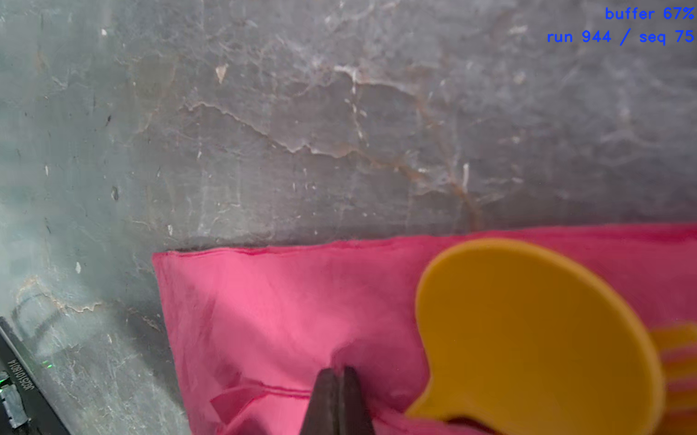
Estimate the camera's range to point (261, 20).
Estimated at 0.092 m.

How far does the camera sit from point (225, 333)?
Roughly 0.119 m from the viewpoint.

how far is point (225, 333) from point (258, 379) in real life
0.021 m or so.

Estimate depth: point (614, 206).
It's about 0.061 m away.

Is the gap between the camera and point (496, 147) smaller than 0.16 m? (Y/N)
Y

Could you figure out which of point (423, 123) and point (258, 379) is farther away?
It would be point (258, 379).

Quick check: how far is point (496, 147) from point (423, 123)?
Approximately 0.017 m.

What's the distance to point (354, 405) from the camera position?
0.076 m or so.

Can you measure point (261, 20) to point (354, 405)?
roughly 0.104 m

